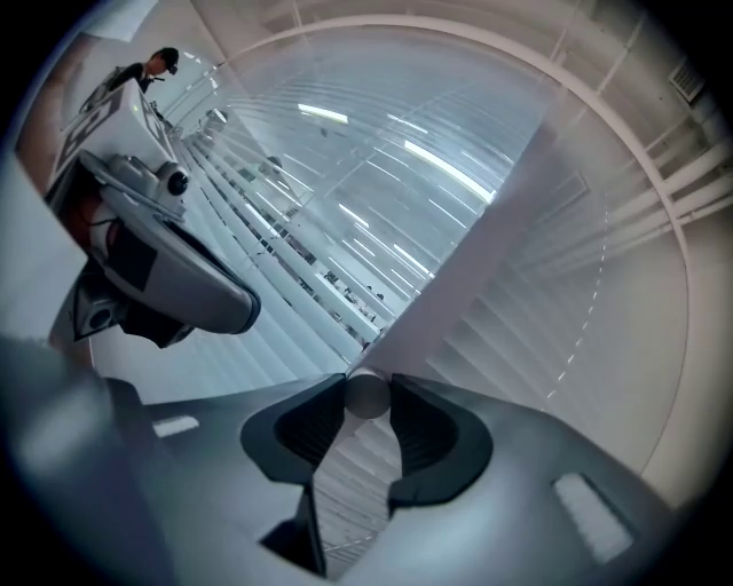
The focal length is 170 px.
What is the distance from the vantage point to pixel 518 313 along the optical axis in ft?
0.435

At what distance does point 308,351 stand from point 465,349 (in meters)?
0.157

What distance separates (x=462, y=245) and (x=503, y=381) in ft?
0.430

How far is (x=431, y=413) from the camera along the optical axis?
0.066 m

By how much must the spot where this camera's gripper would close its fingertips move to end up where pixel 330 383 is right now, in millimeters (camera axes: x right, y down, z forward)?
(-15, 1, -16)

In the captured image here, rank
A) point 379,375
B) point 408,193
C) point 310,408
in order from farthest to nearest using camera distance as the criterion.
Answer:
point 408,193 > point 379,375 > point 310,408

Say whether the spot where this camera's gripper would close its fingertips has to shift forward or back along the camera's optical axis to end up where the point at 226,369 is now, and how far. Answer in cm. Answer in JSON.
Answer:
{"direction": "forward", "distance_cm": 7.6}

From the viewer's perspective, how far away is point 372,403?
0.327 feet

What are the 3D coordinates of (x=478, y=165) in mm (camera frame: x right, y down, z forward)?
(132, -150, 161)

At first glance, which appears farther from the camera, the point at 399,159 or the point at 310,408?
the point at 399,159

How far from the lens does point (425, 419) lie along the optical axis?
70mm

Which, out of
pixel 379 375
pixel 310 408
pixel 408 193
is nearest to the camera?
pixel 310 408

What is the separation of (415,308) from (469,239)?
0.065m

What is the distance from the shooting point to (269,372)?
178 mm

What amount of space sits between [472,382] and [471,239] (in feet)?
0.395

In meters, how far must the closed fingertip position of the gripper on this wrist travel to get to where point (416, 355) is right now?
0.040

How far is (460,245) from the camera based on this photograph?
114 millimetres

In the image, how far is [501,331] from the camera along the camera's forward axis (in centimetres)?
13.2

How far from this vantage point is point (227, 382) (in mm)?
183

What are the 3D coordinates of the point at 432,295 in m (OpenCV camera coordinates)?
(0.042, 0.004, 0.111)

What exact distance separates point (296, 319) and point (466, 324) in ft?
0.565

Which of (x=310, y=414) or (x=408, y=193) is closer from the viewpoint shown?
(x=310, y=414)

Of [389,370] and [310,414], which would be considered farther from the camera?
[389,370]

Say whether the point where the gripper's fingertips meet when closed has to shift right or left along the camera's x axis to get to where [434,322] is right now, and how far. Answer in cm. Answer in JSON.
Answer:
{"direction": "right", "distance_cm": 5.1}

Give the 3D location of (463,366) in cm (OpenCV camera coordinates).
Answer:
(8.1, 6.6, 13.0)

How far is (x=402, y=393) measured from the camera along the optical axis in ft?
0.300

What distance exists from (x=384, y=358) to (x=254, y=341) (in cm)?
17.0
